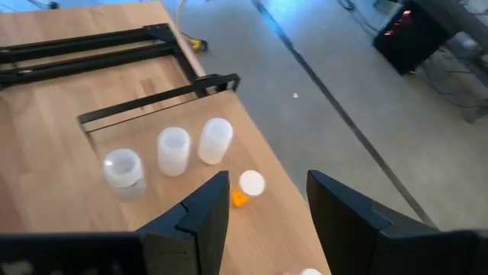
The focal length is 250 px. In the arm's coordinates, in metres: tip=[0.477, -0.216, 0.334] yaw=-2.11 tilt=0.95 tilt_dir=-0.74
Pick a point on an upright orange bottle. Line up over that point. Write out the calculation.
Upright orange bottle: at (245, 188)
Going straight down, the gripper lands at: (199, 260)
Error right in the picture ≈ 0.020 m
Error up in the picture ≈ 0.043 m
Picture right, in the arm's axes = (cos(yaw), sin(yaw)) = (cos(-2.11), sin(-2.11)) = (-0.513, -0.858)
Picture up, in the arm's axes = (-sin(yaw), cos(yaw)) = (0.858, -0.513)
Move = error right × picture right + error up × picture up = 0.020 × (-0.513, -0.858) + 0.043 × (0.858, -0.513) = (0.027, -0.039) m
Goal = tip + move = (0.477, -0.216) + (0.027, -0.039) = (0.504, -0.255) m
Distance to move = √(0.027² + (-0.039)²) = 0.047 m
Already lined up (within 0.02 m)? 0.047 ≥ 0.02, so no
